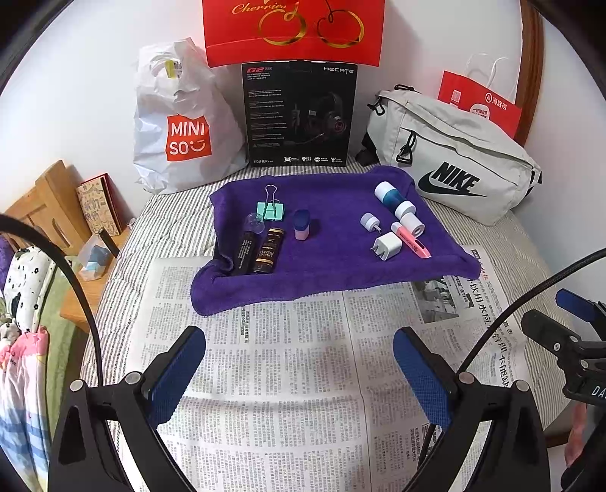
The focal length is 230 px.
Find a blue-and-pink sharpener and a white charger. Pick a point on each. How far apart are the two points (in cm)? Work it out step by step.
Blue-and-pink sharpener: at (302, 224), depth ≈ 30.4 cm
White charger: at (387, 245), depth ≈ 29.0 cm
Difference across the image ≈ 11.5 cm
Depth difference = 30.4 − 29.0 = 1.4 cm
Distance = √(difference across the image² + depth difference²) = √(11.5² + 1.4²) = 11.6 cm
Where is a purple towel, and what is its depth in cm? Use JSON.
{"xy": [333, 249], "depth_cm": 31.8}
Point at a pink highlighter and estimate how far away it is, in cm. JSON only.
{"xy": [412, 244], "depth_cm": 31.1}
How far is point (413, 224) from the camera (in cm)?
31.9
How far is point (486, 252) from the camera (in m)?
0.326
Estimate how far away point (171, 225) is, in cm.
36.4
